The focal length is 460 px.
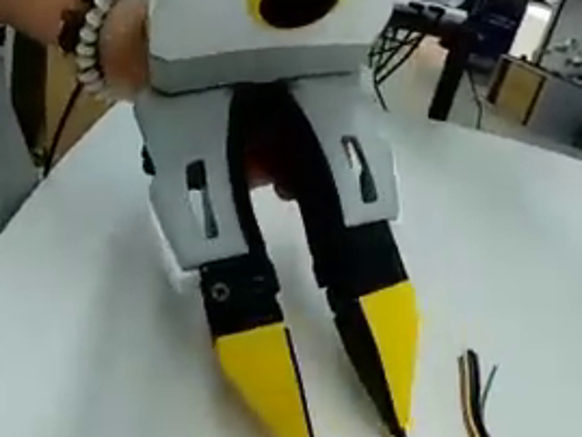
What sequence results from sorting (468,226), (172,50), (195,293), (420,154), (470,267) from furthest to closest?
(420,154)
(468,226)
(470,267)
(195,293)
(172,50)

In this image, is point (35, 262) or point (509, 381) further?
point (35, 262)

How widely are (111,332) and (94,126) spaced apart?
0.917 ft

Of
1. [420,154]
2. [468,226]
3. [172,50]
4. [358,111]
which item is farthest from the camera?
[420,154]

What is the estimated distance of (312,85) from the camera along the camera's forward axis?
0.162m

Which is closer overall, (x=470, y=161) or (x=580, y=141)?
(x=470, y=161)

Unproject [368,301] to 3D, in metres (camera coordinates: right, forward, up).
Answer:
(0.025, 0.145, -0.027)

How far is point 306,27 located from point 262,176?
0.069 m

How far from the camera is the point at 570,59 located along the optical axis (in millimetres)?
4432

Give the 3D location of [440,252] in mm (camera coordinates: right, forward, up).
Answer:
(94, 279, -20)

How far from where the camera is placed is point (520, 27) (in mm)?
5174

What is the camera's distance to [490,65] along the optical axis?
5.350m

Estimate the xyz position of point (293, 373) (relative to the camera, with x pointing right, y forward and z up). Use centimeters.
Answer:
(0.0, 13.4, -4.7)

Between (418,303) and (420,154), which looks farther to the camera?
(420,154)

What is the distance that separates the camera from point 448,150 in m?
0.486

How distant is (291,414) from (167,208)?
7.5 cm

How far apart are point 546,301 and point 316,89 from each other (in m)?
0.195

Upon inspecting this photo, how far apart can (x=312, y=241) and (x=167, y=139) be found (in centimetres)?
6.4

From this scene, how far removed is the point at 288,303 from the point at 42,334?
0.117 m

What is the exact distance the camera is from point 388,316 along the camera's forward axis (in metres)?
0.145

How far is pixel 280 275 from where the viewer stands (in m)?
0.233

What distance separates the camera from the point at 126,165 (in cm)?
33.1

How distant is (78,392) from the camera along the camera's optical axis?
0.503ft
